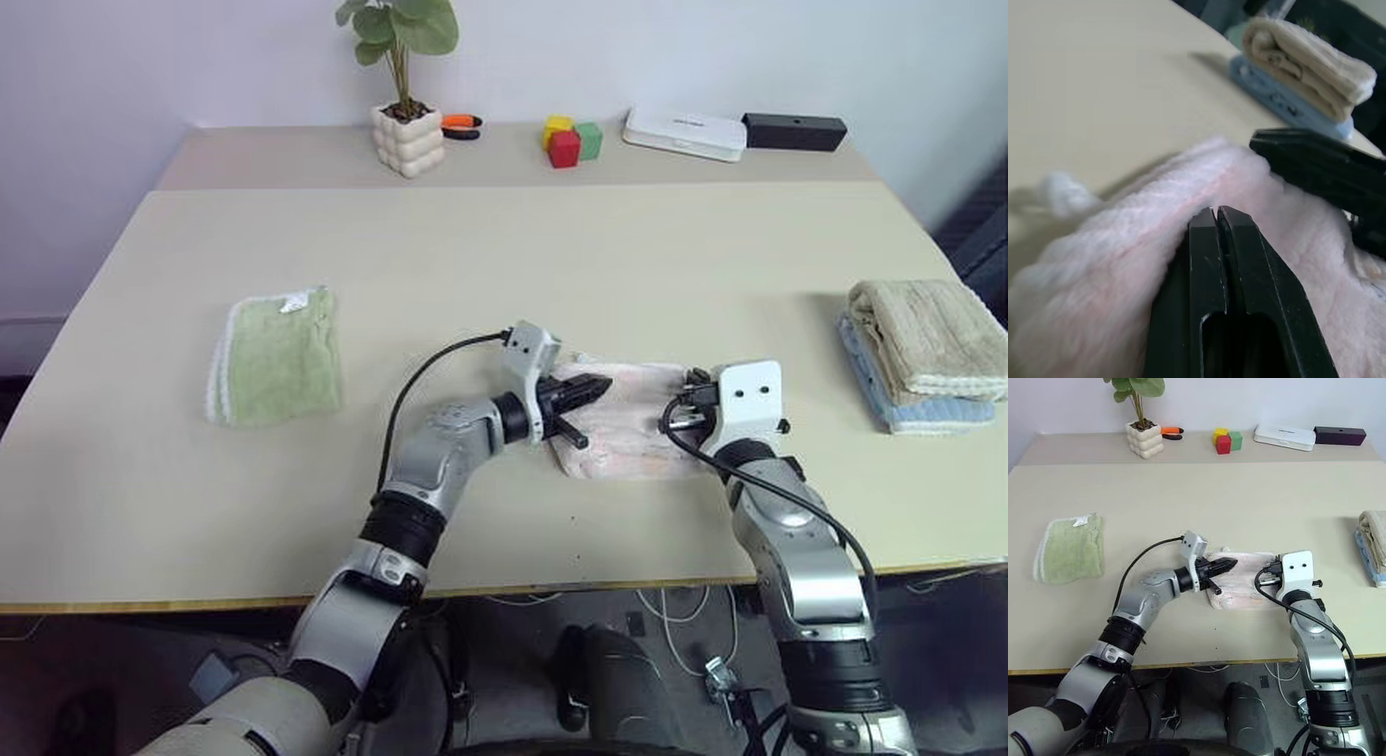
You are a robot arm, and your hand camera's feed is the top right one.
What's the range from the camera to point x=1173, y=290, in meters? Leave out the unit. 0.061
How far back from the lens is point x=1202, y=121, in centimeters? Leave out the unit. 24.6
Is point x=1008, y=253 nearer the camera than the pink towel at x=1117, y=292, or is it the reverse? pink towel at x=1117, y=292
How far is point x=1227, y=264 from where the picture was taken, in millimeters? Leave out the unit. 67
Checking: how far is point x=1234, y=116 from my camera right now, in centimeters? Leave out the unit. 29.8
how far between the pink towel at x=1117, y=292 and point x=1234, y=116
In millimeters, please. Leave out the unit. 259
